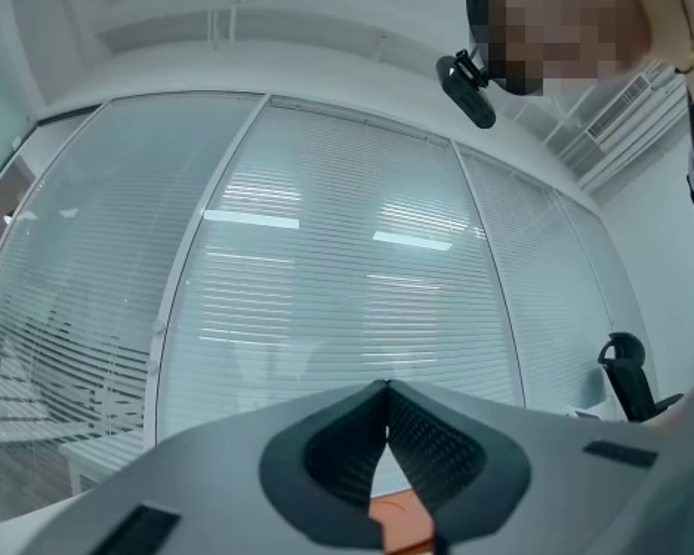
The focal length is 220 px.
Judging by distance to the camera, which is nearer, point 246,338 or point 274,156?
point 246,338

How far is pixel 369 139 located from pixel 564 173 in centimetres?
227.8

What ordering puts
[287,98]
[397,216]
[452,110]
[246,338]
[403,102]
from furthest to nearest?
1. [452,110]
2. [403,102]
3. [287,98]
4. [397,216]
5. [246,338]

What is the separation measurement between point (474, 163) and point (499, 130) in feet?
2.92

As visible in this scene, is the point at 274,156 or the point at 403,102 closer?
the point at 274,156

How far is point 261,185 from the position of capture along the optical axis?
28.94 inches

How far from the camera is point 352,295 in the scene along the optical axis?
642 mm

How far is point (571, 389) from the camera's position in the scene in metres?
0.62

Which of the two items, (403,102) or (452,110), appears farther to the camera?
(452,110)

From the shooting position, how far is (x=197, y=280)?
22.30 inches

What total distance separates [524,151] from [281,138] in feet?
6.47

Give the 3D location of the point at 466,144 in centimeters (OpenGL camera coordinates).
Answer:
(72.6, 84.0, -113.1)

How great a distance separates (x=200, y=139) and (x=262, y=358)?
2.870 feet

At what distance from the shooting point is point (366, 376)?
0.56 meters

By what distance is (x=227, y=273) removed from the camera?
59.4 cm

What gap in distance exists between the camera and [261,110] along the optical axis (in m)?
0.91

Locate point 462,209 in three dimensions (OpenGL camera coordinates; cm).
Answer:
(51.7, 31.1, -89.6)

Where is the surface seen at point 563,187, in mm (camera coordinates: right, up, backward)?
(1908, 817, -1353)

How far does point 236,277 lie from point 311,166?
0.51 metres

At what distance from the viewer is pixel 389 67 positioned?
58.70 inches

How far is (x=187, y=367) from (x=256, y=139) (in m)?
0.86

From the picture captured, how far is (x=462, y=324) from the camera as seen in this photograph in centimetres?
66.4

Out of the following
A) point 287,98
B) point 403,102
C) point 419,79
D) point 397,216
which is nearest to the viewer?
point 397,216
